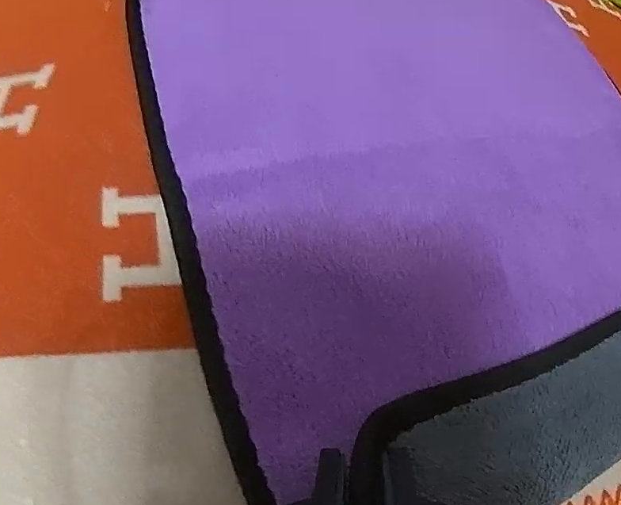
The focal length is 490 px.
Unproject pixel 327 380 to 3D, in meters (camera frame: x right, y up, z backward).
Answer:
(0.005, -0.039, -0.145)

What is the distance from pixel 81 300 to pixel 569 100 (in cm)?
27.1

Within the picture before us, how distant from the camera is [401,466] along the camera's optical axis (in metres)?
0.103

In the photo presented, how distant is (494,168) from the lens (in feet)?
0.675

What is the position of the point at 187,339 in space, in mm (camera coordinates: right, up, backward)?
(-39, -26, -148)

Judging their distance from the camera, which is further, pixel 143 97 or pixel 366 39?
pixel 366 39

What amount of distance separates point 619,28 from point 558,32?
141 millimetres

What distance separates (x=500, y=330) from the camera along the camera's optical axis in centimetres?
16.5

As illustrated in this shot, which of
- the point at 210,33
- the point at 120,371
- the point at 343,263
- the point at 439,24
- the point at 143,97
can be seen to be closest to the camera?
the point at 120,371

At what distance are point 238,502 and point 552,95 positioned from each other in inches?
10.27

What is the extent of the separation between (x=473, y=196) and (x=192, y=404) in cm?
13.6

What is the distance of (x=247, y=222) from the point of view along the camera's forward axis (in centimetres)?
16.8

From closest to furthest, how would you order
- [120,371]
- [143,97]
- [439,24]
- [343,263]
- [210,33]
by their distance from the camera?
[120,371] → [343,263] → [143,97] → [210,33] → [439,24]

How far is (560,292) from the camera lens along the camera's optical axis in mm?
180

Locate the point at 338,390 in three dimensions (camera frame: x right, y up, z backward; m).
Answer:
(0.008, -0.042, -0.144)

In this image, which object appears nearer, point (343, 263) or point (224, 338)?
point (224, 338)

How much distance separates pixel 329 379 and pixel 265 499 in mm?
41

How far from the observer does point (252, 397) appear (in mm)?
138

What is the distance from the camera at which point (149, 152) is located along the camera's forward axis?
181 millimetres

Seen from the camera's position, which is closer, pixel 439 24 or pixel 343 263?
pixel 343 263

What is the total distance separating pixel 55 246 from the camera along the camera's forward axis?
15.6 cm

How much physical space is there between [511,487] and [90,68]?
24.1 centimetres

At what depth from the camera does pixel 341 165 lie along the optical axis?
0.617ft
